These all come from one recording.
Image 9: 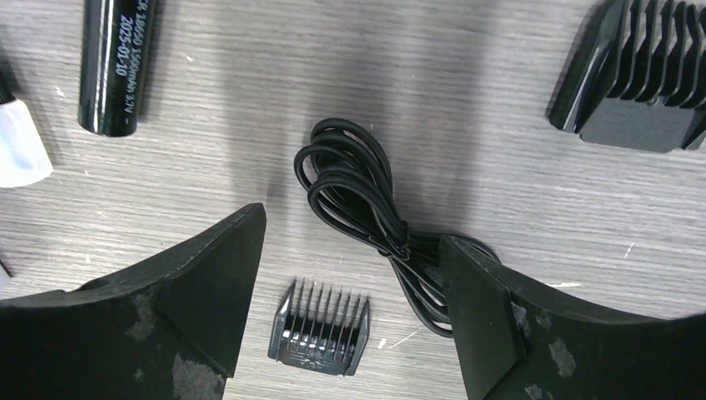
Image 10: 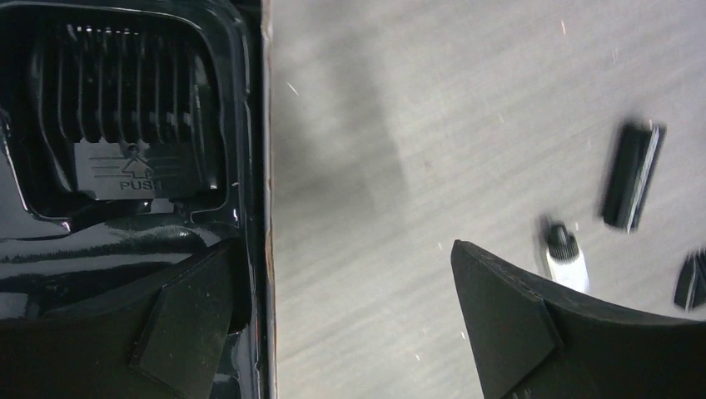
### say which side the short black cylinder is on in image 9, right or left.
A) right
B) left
B)

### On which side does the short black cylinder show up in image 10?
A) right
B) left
A)

